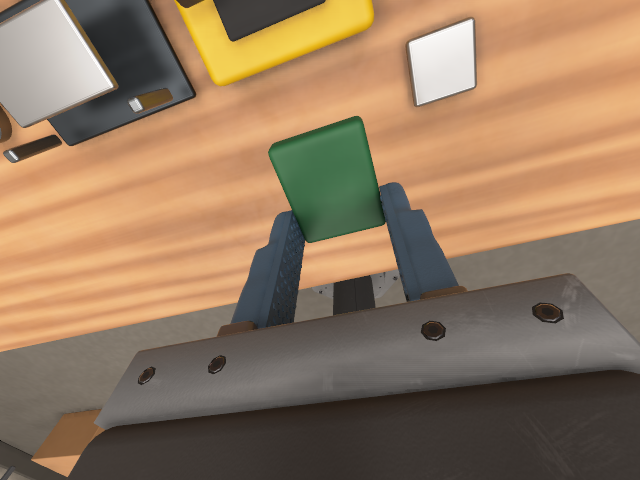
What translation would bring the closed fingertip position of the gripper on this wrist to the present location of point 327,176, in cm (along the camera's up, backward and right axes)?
(1.6, 1.7, -0.7)

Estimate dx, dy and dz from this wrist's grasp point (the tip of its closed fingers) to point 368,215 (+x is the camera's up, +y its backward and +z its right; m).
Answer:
(-0.001, 0.007, 0.014)

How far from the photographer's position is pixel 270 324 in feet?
0.314

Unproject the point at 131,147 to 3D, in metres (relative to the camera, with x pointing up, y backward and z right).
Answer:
(0.100, -0.315, -0.203)

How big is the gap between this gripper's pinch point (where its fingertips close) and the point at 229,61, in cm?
17.3

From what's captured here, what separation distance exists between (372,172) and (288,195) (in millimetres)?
42

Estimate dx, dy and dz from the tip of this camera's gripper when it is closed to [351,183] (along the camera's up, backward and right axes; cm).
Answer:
(1.3, 1.6, 0.4)

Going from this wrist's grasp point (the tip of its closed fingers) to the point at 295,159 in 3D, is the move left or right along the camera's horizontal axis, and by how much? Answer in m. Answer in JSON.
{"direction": "left", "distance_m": 0.022}

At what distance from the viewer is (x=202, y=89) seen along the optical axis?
0.278 m

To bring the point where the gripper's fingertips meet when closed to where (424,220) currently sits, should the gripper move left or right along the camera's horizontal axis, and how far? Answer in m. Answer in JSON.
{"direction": "right", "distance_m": 0.029}

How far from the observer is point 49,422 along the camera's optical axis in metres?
2.646

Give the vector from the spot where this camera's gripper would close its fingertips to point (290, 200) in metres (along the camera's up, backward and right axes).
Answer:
(0.006, 0.009, -0.025)

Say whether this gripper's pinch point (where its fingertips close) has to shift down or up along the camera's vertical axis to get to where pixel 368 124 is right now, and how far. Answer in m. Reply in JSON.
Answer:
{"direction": "up", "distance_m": 0.101}

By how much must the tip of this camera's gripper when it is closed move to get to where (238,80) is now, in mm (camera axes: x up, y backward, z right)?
(122, -94, -80)

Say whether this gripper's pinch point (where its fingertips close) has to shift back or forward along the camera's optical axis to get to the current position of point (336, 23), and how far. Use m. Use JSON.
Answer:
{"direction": "forward", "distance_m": 0.063}

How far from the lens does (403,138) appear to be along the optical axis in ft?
0.966

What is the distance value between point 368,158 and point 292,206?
0.143 feet

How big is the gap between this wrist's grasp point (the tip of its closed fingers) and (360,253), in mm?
232

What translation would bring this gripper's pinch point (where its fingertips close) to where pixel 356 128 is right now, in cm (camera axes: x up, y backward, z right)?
(3.3, 3.0, 0.5)

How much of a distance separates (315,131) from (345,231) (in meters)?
0.052
